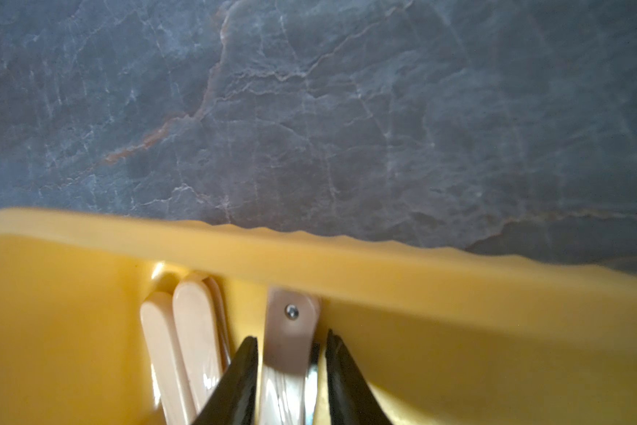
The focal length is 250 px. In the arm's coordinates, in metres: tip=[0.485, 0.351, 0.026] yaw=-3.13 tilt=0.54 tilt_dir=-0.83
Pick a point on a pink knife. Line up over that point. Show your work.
Pink knife: pixel (286, 362)
Going straight down, the gripper lands at: (289, 353)
Gap right in the picture ≈ 0.002 m
Gap up in the picture ≈ 0.002 m
Picture right, in the arm's axes = (cos(yaw), sin(yaw)) = (cos(-3.13), sin(-3.13)) = (-1.000, -0.012)
Picture up, in the arm's axes = (-sin(yaw), cos(yaw)) = (0.012, -1.000)
Move = gap right × picture right + gap up × picture up = 0.002 × (-1.000, -0.012) + 0.002 × (0.012, -1.000) = (-0.002, -0.002) m
New position = tip + move = (0.485, 0.351) + (-0.002, -0.002) = (0.483, 0.349) m
Length of the move = √((-0.002)² + (-0.002)²) = 0.003 m
Already lined up (within 0.02 m)? 0.003 < 0.02, so yes
